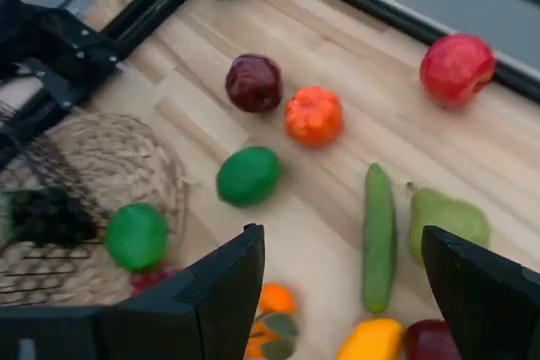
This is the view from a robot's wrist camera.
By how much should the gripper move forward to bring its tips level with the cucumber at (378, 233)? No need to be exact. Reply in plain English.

It's 0.21 m.

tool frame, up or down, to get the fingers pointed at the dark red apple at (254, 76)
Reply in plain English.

It's up in the gripper's frame.

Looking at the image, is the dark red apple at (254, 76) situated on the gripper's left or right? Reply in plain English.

Left.

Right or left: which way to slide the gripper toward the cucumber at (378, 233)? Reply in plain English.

Right!

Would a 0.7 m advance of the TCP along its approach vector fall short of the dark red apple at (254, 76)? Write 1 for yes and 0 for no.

0

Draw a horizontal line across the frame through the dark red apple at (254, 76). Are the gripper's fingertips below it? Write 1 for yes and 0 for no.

1.

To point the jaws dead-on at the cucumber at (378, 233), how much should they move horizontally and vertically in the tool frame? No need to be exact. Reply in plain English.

Move 0.06 m to the right and 0.12 m down.

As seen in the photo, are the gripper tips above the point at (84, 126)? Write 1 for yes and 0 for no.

0.

